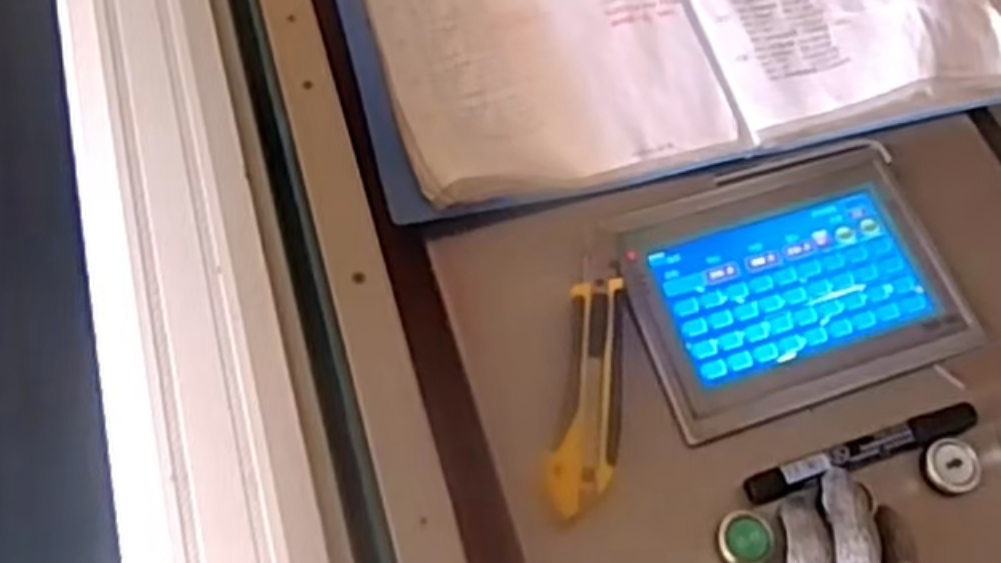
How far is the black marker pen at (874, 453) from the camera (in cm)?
54.7
